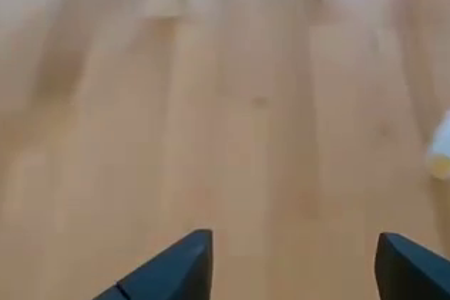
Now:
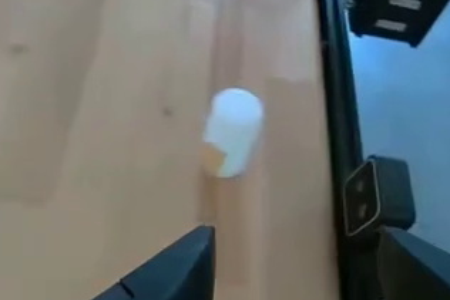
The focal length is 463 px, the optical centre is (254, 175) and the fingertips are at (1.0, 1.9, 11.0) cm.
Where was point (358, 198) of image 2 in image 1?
out of view
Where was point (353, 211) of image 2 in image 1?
out of view
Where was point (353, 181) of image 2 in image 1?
out of view
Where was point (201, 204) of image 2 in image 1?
[435, 204]
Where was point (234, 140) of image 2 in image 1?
out of view
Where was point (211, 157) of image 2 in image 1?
[438, 165]
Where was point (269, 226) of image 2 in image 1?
out of view
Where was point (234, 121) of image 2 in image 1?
out of view
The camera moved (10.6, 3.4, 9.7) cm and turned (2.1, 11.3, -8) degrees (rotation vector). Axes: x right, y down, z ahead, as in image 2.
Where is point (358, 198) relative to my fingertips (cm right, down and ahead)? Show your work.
Same point in image 1: out of view, so can't triangulate
Depth by eye ≈ 30.5 cm
Right of the camera = (x − centre x) × depth ÷ focal length = (358 − 254) × 30.5 ÷ 463 = 6.9 cm
Down from the camera = (y − centre y) × depth ÷ focal length = (198 − 175) × 30.5 ÷ 463 = 1.5 cm
From the fingertips = (right, down, depth) − fingertips = (6.9, 1.5, 30.5) − (1.0, 1.9, 11.0) = (5.9, -0.4, 19.5) cm
Would closing now pinch that exact spot? no
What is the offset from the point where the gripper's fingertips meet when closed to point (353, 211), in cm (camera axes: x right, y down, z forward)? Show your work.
Same point in image 1: out of view, so can't triangulate
Depth by eye ≈ 30.9 cm
Right of the camera = (x − centre x) × depth ÷ focal length = (353 − 254) × 30.9 ÷ 463 = 6.6 cm
Down from the camera = (y − centre y) × depth ÷ focal length = (211 − 175) × 30.9 ÷ 463 = 2.4 cm
From the fingertips = (right, down, depth) − fingertips = (6.6, 2.4, 30.9) − (1.0, 1.9, 11.0) = (5.6, 0.5, 19.9) cm
Would closing now pinch that exact spot? no
